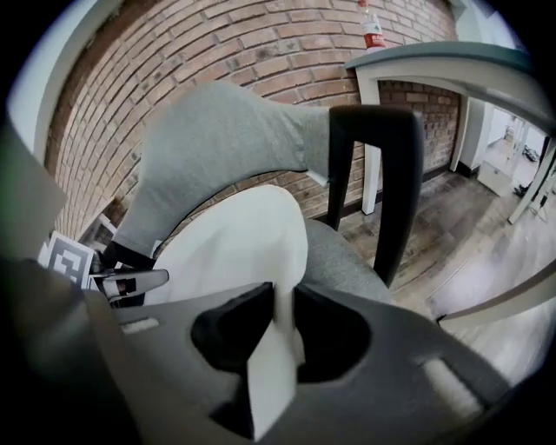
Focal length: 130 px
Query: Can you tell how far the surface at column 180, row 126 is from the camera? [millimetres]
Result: 226 mm
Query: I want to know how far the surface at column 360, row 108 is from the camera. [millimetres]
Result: 89 mm
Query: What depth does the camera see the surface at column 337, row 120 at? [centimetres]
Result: 12.2 cm
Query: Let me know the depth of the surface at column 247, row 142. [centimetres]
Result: 25.4 cm
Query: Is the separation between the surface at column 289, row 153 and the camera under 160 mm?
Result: No
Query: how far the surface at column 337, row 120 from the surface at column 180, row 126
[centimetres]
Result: 33.4 cm
